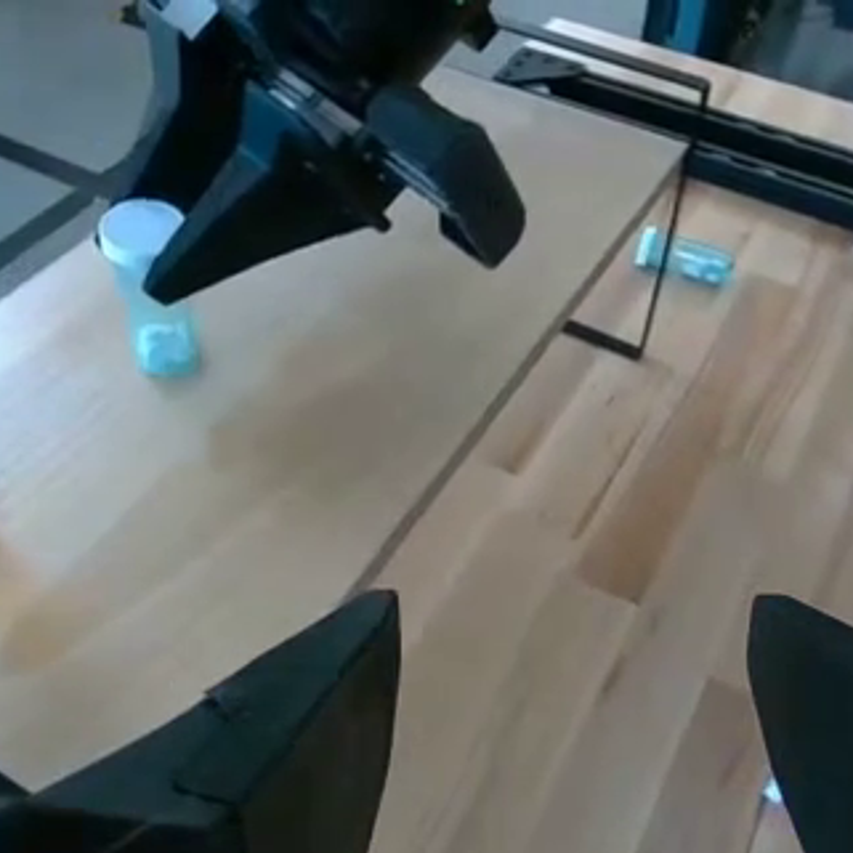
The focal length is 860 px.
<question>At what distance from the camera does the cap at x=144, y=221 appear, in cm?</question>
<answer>~27.9 centimetres</answer>
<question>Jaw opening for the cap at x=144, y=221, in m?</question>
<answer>~0.024 metres</answer>
